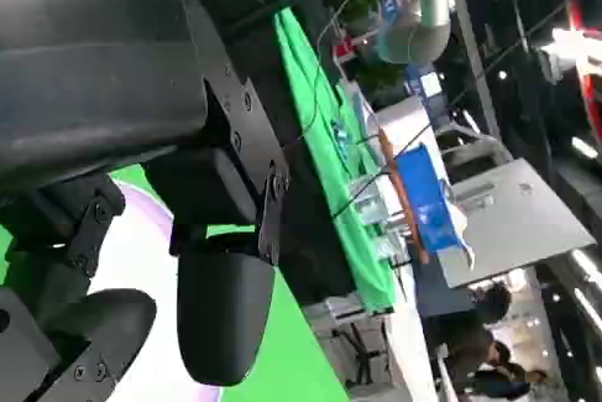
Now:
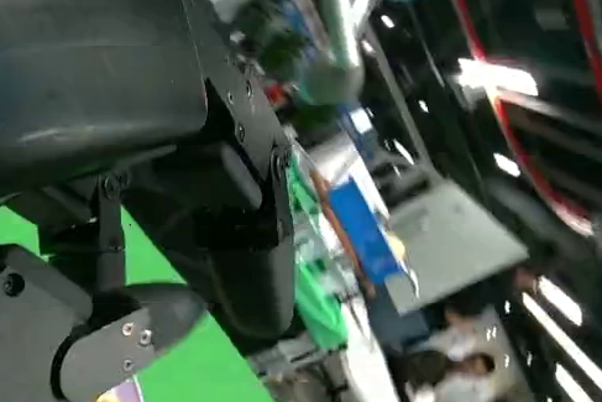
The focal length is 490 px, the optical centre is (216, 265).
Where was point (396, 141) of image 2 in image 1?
[465, 111]
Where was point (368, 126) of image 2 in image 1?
[438, 93]
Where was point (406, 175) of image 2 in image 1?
[470, 146]
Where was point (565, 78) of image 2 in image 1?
out of view
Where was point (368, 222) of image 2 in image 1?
[434, 190]
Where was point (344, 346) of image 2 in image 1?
[389, 311]
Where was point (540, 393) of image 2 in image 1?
[574, 390]
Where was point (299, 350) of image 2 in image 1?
[346, 308]
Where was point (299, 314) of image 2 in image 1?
[351, 274]
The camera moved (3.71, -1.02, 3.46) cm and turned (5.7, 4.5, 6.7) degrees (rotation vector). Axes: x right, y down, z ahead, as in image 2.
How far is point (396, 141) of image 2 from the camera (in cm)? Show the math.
Match in image 1: (465, 111)
Lens distortion: small
With the camera's turn undone = (465, 111) rotated by (-5.7, -4.5, -6.7) degrees = (397, 143)
Shift in y = 143 − 141 = 2 px, too small to triangulate
Depth by eye ≈ 509.0 cm
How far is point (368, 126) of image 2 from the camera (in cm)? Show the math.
Match in image 1: (438, 93)
Lens distortion: small
With the camera's turn undone = (438, 93) rotated by (-5.7, -4.5, -6.7) degrees = (370, 129)
Shift in y = 129 − 126 = 3 px, too small to triangulate
Depth by eye ≈ 508.1 cm
